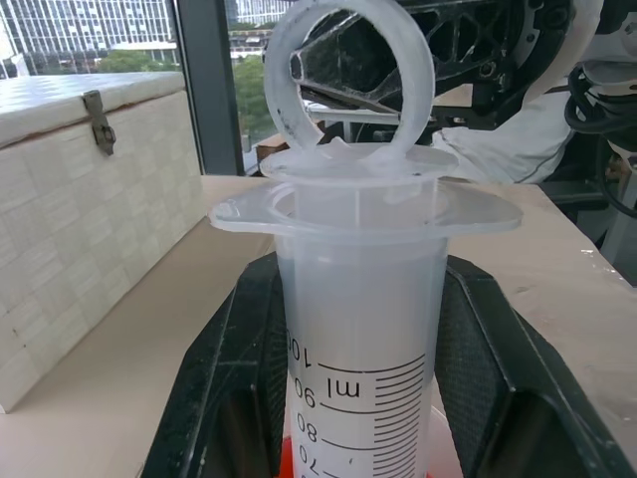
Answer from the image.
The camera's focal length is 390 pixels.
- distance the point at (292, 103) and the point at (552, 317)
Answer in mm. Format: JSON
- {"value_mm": 335}
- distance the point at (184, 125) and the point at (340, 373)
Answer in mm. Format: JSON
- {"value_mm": 406}
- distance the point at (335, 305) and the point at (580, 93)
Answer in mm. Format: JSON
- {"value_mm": 233}
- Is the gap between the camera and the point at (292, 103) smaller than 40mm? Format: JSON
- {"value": false}
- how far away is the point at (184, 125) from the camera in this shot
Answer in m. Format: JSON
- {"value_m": 0.42}
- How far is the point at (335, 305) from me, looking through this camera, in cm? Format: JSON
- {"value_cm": 8}
